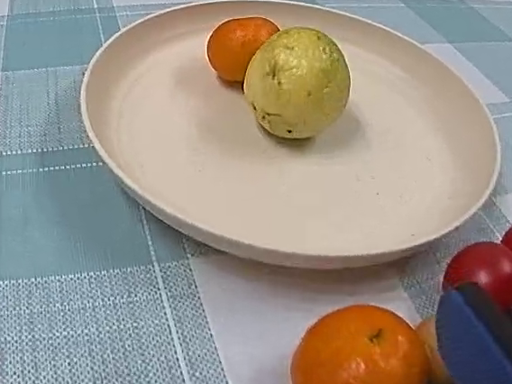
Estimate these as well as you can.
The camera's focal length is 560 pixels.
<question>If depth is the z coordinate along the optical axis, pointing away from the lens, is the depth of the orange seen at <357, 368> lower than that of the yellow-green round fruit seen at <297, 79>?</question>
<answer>yes</answer>
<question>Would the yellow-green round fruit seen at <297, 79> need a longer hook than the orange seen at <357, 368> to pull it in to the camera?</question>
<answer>yes</answer>
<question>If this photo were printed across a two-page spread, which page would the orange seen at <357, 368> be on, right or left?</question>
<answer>right</answer>
